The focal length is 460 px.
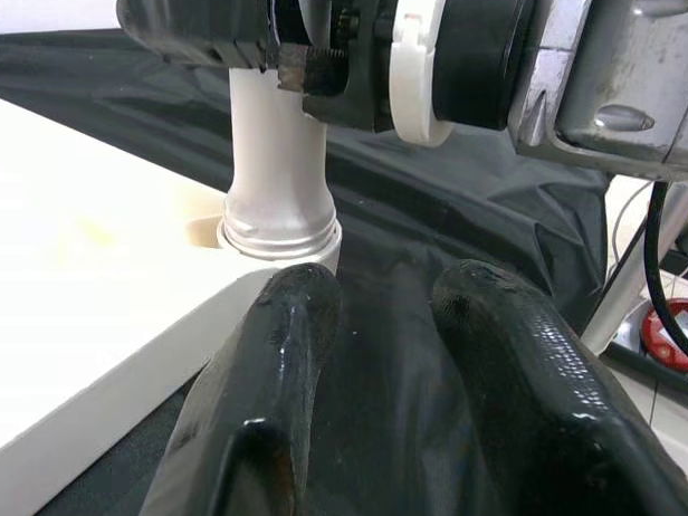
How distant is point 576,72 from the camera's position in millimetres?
97

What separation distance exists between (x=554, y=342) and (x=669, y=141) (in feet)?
0.192

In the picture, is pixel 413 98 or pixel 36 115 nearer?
pixel 413 98

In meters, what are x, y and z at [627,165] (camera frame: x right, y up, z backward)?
(0.063, 0.021, -0.099)

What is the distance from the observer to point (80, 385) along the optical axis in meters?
0.143

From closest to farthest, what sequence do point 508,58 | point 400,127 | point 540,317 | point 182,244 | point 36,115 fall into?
point 540,317, point 508,58, point 400,127, point 182,244, point 36,115

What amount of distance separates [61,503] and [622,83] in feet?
0.608

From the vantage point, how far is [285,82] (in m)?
0.129

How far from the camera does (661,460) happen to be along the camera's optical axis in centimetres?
5.5

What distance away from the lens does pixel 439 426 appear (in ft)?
0.571

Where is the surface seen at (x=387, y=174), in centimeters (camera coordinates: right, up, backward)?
(3.3, 6.3, -34.6)

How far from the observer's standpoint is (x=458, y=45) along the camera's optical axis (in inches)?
4.24

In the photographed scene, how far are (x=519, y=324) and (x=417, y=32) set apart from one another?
76 mm

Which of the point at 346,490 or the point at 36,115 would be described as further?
the point at 36,115

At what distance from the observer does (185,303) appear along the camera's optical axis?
7.01 inches

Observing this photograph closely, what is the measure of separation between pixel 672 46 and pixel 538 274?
0.702ft

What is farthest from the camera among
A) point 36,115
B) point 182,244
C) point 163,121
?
point 163,121

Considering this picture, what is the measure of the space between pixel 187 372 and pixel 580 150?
15.5 centimetres

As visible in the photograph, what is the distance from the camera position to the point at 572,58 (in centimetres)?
9.6

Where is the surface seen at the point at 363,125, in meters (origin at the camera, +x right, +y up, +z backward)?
(0.006, 0.041, -0.139)

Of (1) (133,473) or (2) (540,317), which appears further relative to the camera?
(1) (133,473)

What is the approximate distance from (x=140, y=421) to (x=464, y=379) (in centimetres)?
12.8

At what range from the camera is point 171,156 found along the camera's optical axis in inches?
12.51
